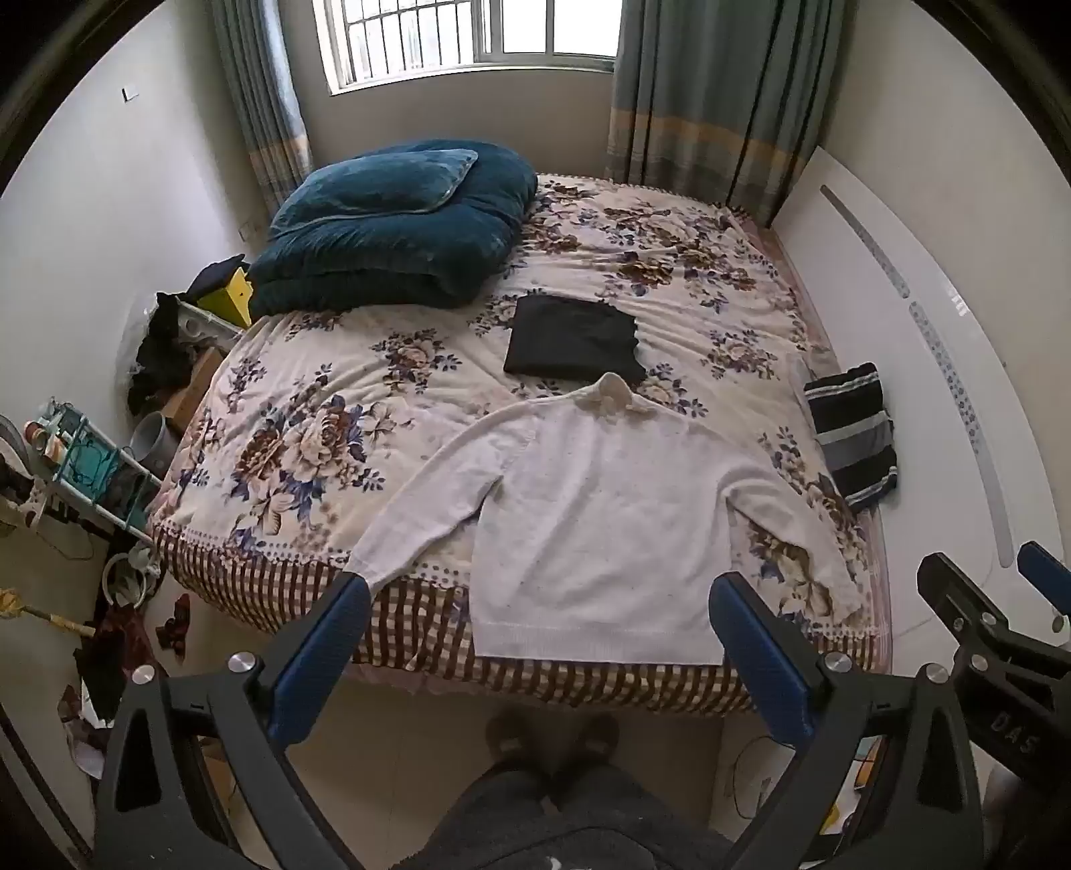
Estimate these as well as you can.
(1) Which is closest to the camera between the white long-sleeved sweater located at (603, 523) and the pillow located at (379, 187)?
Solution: the white long-sleeved sweater
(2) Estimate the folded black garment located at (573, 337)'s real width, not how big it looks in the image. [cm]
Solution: approximately 30.0 cm
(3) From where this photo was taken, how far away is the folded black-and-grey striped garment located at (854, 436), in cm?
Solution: approximately 80.0 cm
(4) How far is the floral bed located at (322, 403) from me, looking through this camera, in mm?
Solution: approximately 851 mm
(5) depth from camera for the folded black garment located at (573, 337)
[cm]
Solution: approximately 95.8 cm
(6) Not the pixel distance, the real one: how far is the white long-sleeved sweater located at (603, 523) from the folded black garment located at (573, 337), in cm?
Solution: approximately 45.9 cm
